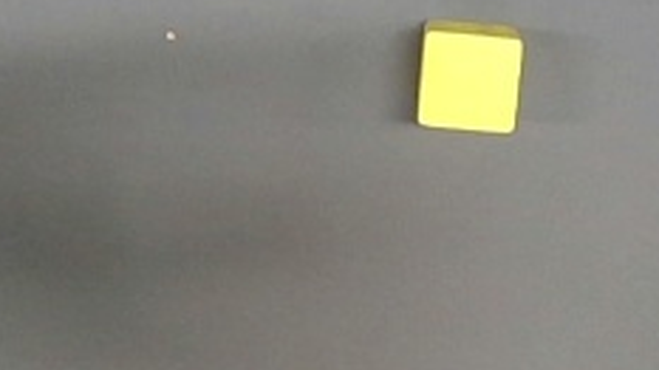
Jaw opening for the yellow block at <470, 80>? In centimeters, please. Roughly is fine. 5
